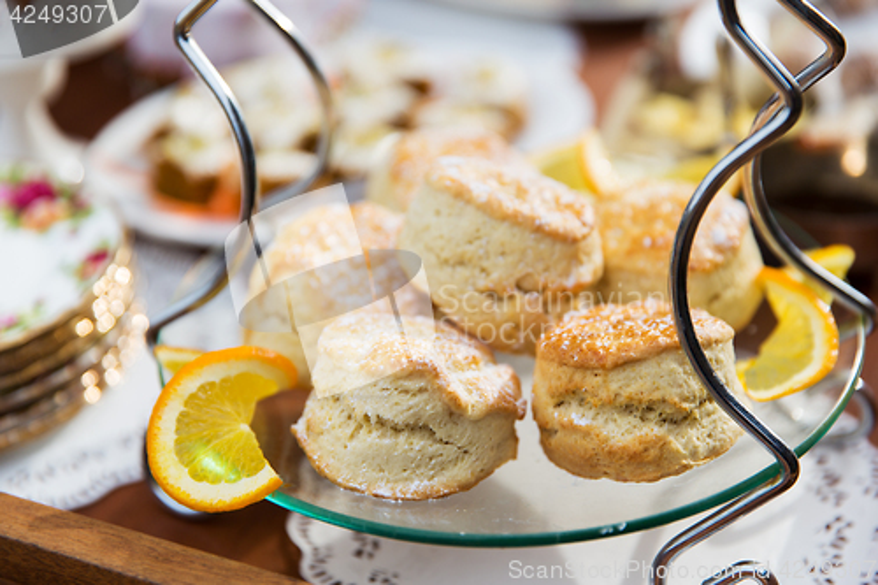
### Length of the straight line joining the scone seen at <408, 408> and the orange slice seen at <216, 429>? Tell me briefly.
I get 0.059 m.

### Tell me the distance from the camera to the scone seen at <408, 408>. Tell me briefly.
Around 0.322 m.

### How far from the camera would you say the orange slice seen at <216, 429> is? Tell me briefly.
It's roughly 0.341 m from the lens.

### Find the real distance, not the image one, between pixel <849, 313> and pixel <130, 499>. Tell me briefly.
roughly 0.243 m

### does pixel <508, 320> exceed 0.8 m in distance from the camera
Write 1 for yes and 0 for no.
0

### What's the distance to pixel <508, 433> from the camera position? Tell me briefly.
Looks like 0.333 m.

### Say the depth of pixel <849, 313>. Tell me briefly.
Roughly 0.380 m from the viewpoint.

